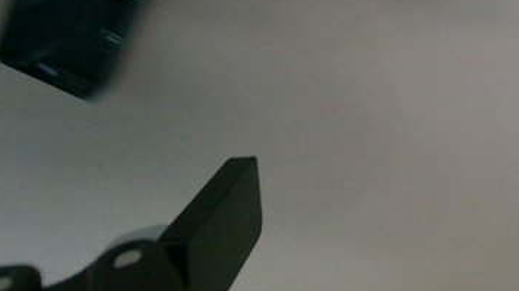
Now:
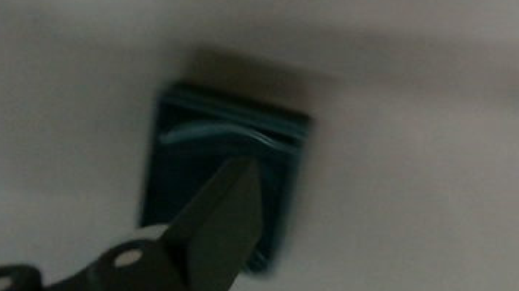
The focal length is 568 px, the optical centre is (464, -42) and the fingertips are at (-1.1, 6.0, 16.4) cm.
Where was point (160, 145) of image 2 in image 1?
out of view
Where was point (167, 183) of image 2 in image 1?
[24, 16]
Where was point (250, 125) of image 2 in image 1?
out of view
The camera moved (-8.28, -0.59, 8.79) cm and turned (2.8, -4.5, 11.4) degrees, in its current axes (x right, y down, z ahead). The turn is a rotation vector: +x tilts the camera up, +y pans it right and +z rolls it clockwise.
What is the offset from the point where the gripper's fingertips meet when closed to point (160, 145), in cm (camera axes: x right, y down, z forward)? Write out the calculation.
Match in image 1: out of view, so can't triangulate
Depth by eye ≈ 25.9 cm
Right of the camera ≈ -14.0 cm
Down from the camera ≈ 8.6 cm
Offset = (right, down, depth) - fingertips = (-14.0, 8.6, 25.9) - (-1.1, 6.0, 16.4) = (-12.9, 2.6, 9.5) cm
Would closing now pinch that exact spot? no
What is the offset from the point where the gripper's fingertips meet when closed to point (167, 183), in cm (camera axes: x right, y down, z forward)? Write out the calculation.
Match in image 1: (24, 16)
Lens distortion: small
Corrected for the turn = (24, 16) rotated by (-2.8, 4.5, -11.4) degrees = (109, 118)
Disparity in y = 118 - 183 = -65 px
Pixels from centre = 118 - (-42) = 160 px
Depth = (focal length × move down - pixels from centre × move ahead) / disparity = (568 × (-0.59) - 160 × 8.79) / (-65) = (-335.12 - 1406.4) / (-65) = -1741.52 / (-65) = 26.8 cm
Right of the camera ≈ -14.2 cm
Down from the camera ≈ 10.8 cm
Offset = (right, down, depth) - fingertips = (-14.2, 10.8, 26.8) - (-1.1, 6.0, 16.4) = (-13.1, 4.8, 10.4) cm
Would closing now pinch that exact spot? no
